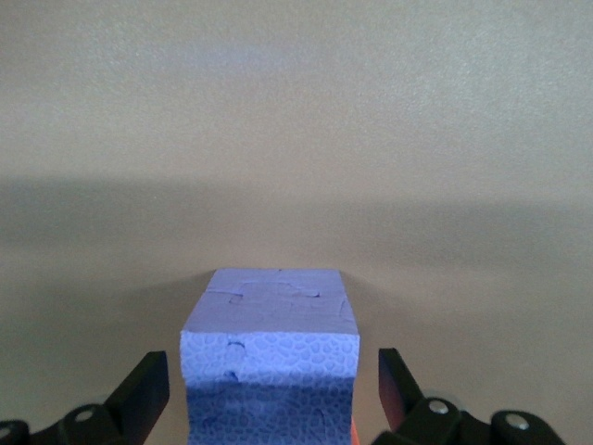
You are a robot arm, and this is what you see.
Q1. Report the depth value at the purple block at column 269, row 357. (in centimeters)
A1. About 12.2cm.

